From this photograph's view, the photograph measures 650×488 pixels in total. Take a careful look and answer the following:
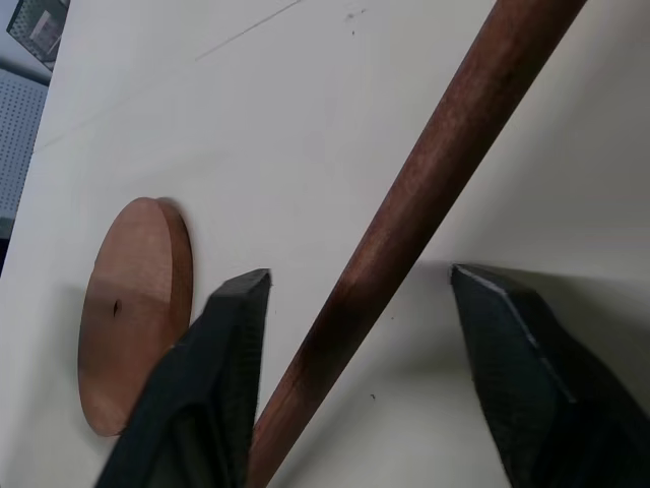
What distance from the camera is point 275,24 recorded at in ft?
0.646

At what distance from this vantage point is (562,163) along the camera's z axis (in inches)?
3.73

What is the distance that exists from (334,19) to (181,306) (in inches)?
5.89

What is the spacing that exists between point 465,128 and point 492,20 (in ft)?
0.065

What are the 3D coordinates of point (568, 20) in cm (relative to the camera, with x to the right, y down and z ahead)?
(4.4, -4.0, 7.0)

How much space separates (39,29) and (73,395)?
0.920 meters

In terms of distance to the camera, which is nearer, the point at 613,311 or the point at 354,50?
the point at 613,311

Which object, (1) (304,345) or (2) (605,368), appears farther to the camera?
(1) (304,345)

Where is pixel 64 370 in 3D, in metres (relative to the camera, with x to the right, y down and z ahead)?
(-0.201, 0.100, 0.312)

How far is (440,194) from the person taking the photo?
0.265 feet

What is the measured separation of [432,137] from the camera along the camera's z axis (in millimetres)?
80

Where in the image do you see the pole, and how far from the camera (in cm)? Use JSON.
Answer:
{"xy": [407, 214], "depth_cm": 8.3}

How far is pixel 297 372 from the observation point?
9.7cm

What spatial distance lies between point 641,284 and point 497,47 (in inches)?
2.27

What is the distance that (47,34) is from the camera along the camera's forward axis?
87.2 centimetres

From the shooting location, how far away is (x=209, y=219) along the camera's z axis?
20.8 cm

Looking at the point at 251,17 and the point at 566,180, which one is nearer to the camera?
the point at 566,180

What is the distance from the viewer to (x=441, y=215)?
0.083m
